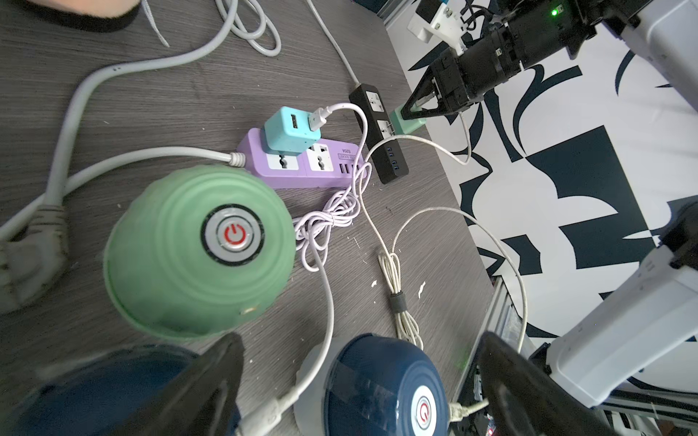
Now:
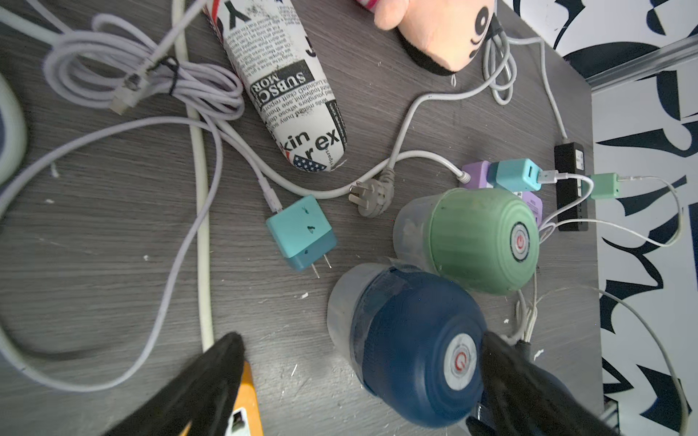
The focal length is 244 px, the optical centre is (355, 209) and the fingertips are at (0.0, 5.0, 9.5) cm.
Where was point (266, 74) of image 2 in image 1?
out of view
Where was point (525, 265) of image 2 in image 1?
[259, 264]
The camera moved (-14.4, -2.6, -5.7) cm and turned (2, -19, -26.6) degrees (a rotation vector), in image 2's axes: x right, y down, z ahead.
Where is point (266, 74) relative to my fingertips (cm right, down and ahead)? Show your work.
Same point in image 1: out of view, so can't triangulate
Estimated depth ≈ 16.8 cm
Right of the camera ≈ -6.1 cm
Down from the camera ≈ -8.7 cm
From the fingertips = (right, down, depth) - fingertips = (-6.1, -8.7, 16.8) - (0.0, 5.0, 9.5) = (-6.1, -13.7, 7.3) cm
Between the fingers? no
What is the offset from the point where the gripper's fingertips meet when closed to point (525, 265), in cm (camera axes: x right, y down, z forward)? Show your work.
Same point in image 1: (259, 264)
Lens distortion: small
With the camera's turn undone = (259, 264) rotated by (-2, 19, 26.6) degrees = (327, 240)
Disparity in x = 327 - 525 = -198 px
Pixels from centre = 327 - 355 = -28 px
Depth = (focal length × move right - pixels from centre × move ahead) / disparity = (244 × (-14.4) - (-28) × (-5.7)) / (-198) = (-3513.6 - 159.6) / (-198) = -3673.2 / (-198) = 18.6 cm
Right of the camera ≈ 12.9 cm
Down from the camera ≈ 4.0 cm
From the fingertips = (right, down, depth) - fingertips = (12.9, 4.0, 18.6) - (0.0, 5.0, 9.5) = (12.9, -1.0, 9.1) cm
Between the fingers? no
